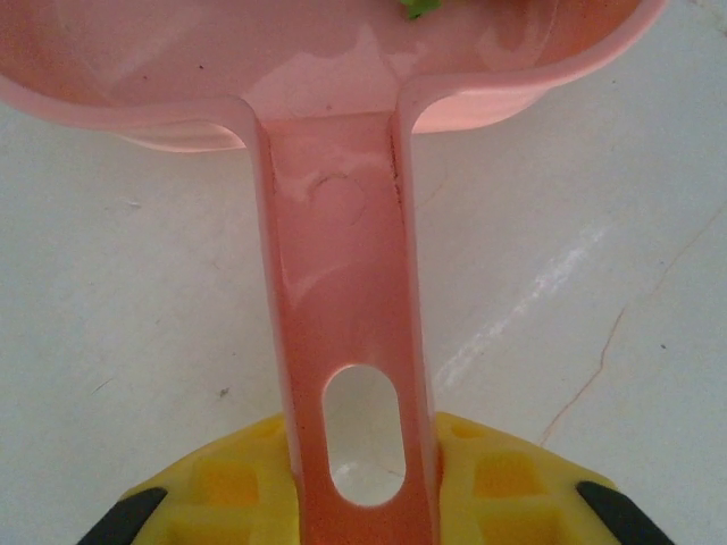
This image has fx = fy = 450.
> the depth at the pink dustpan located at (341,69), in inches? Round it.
4 in
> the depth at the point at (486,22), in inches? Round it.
4 in
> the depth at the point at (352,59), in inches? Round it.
4 in
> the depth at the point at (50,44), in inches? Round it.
4 in
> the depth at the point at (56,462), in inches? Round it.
4 in
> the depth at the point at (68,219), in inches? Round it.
4 in
